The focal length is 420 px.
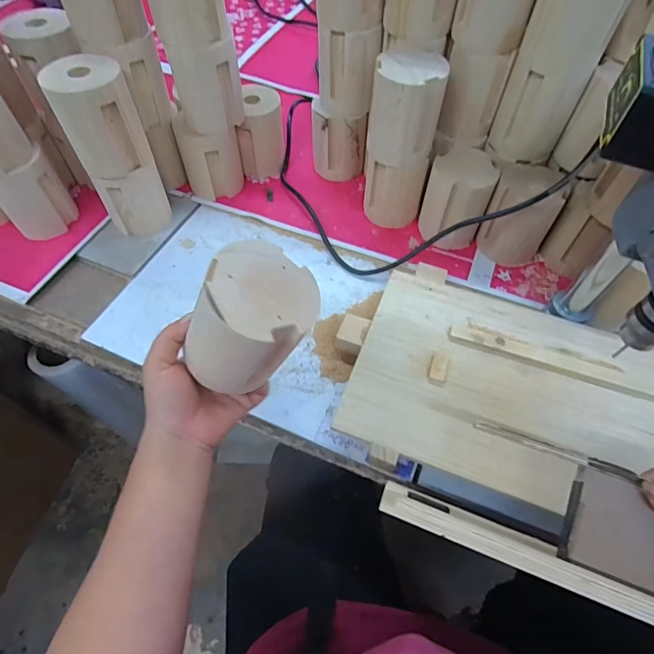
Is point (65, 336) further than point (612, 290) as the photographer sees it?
Yes

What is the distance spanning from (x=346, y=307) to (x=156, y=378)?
260 millimetres

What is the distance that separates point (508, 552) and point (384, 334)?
23.3 cm

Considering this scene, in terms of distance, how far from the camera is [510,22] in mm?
430

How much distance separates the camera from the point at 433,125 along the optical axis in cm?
47.5

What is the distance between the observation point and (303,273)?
0.29 metres

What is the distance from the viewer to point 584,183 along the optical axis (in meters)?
0.49

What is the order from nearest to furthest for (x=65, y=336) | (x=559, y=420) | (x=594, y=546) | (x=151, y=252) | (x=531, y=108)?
(x=594, y=546)
(x=559, y=420)
(x=531, y=108)
(x=65, y=336)
(x=151, y=252)

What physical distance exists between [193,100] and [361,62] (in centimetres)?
21.0

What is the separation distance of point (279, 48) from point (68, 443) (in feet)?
3.58

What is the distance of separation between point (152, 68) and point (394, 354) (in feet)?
1.47

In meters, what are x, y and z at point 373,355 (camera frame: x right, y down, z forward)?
(0.049, 0.030, 0.437)

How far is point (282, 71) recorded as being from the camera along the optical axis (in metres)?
0.77

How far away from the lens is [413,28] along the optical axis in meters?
0.45

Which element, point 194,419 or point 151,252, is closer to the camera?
point 194,419

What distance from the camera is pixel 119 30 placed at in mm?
445

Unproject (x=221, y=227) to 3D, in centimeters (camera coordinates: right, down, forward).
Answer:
(-14.8, -14.0, 58.4)

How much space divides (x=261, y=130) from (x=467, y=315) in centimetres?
39.2

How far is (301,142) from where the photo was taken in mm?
667

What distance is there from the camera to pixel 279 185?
0.63 meters

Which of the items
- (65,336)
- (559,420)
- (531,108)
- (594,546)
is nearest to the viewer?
(594,546)

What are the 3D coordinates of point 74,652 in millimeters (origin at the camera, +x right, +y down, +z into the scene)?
(-150, 193, 246)

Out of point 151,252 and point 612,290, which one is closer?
point 612,290
